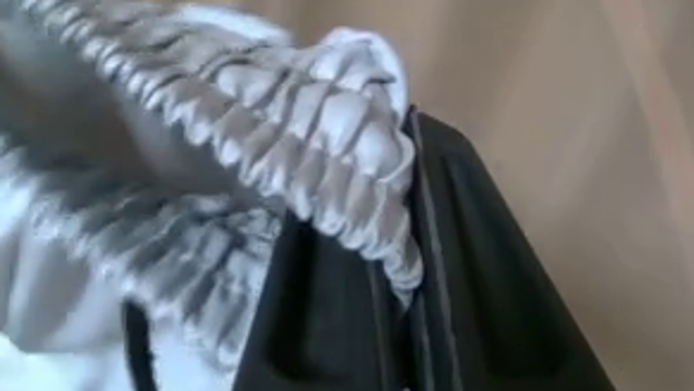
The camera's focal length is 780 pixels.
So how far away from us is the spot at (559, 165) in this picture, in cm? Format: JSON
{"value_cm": 73.6}
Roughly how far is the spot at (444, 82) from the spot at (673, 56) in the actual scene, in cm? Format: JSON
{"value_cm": 20.2}
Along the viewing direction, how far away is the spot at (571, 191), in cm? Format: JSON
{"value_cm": 75.0}
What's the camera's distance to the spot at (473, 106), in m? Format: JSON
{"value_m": 0.734}
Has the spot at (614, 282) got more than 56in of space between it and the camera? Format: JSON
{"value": false}
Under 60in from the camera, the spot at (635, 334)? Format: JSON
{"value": true}
